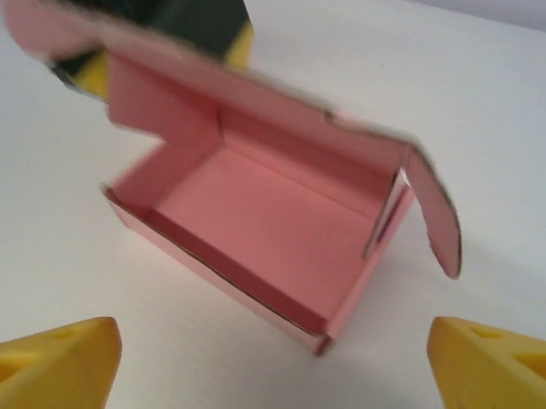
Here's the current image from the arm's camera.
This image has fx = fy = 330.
Question: Which is at less depth: point 279,333 or point 374,210? Tell me briefly.
Answer: Between point 279,333 and point 374,210, the one that comes first in depth is point 279,333.

Question: Which is the closer of the two, point 26,55 or point 361,253? Tell me briefly.
Answer: Between point 361,253 and point 26,55, the nearer to the camera turns out to be point 361,253.

Question: Give the depth of the box seen at 256,226 relative to the camera. (in centimeters) Tell me briefly.
Answer: From the viewpoint of this photo, the box seen at 256,226 is 22.7 centimeters away.

Question: what depth is point 229,203 at
(in centimeters) Tell me briefly.
Answer: Along the camera's viewing axis, point 229,203 is 24.0 centimeters out.

Question: distance from camera to point 412,222 (centimeters)? Tell me briefly.
Answer: The estimated depth of point 412,222 from the camera is 22.7 centimeters.

